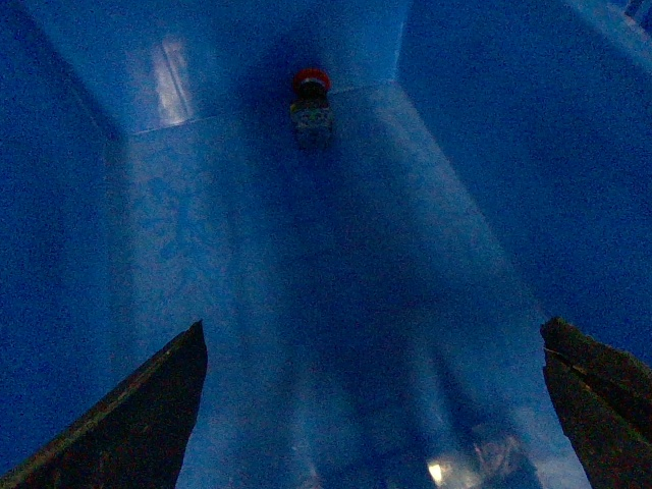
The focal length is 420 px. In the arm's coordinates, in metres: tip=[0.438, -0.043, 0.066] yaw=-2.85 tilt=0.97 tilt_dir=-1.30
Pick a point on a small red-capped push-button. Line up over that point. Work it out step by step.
Small red-capped push-button: at (311, 94)
Spot straight below the gripper: (344, 410)
Error right in the image: about -0.024 m
Error up in the image: about 0.295 m
Image right, in the arm's axes = (cos(yaw), sin(yaw)) = (cos(-2.85), sin(-2.85)) = (-0.958, -0.287)
Image up, in the arm's axes = (-sin(yaw), cos(yaw)) = (0.287, -0.958)
Move = error right * image right + error up * image up = -0.024 * (-0.958, -0.287) + 0.295 * (0.287, -0.958) = (0.108, -0.276) m
Target = tip + move = (0.438, -0.043) + (0.108, -0.276) = (0.546, -0.319) m
Length of the move = sqrt(0.108^2 + (-0.276)^2) = 0.296 m
Lined up to begin with (within 0.02 m)? 0.296 >= 0.02, so no
